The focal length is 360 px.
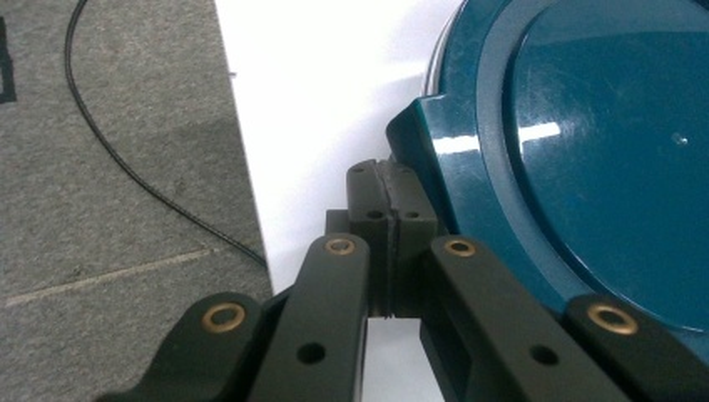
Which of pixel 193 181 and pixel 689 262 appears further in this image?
pixel 193 181

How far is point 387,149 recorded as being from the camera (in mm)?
161

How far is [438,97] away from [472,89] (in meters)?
0.010

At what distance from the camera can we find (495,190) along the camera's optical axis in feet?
0.313

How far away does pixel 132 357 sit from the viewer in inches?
29.00

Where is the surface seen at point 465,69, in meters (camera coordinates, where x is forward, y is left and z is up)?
(0.102, -0.031, 0.037)

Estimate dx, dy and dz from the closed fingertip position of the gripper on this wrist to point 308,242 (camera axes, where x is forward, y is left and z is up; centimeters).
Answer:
(3.8, 2.3, -2.1)

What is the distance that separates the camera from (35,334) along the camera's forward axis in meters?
0.714

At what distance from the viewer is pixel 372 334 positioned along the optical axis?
14.2cm

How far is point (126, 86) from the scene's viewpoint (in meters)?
0.852

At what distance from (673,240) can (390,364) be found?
0.099 meters

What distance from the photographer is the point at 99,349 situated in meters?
0.728

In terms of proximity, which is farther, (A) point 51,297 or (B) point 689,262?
(A) point 51,297

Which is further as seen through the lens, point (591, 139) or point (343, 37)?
point (343, 37)

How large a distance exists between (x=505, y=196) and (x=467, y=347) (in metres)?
0.048

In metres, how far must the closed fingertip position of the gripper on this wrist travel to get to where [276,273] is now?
0.058

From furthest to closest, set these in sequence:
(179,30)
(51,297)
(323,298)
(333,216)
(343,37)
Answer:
(179,30) > (51,297) > (343,37) > (333,216) > (323,298)

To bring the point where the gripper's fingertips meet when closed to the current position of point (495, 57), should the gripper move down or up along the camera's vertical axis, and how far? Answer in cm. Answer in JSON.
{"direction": "up", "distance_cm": 3.7}

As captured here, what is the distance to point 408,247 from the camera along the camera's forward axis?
0.273ft

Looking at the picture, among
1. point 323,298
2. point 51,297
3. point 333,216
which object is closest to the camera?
point 323,298

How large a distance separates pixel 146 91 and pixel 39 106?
222mm

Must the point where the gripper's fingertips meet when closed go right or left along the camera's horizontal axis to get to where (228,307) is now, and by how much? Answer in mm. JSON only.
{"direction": "left", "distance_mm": 26}

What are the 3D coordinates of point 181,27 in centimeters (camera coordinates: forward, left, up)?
(91.4, 44.0, 44.0)

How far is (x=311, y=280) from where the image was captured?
0.221 ft

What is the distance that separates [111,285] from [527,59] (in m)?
0.888

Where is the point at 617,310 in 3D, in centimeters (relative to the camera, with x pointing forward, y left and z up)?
(6.3, -4.6, -1.9)

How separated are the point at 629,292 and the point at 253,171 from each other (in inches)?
5.14
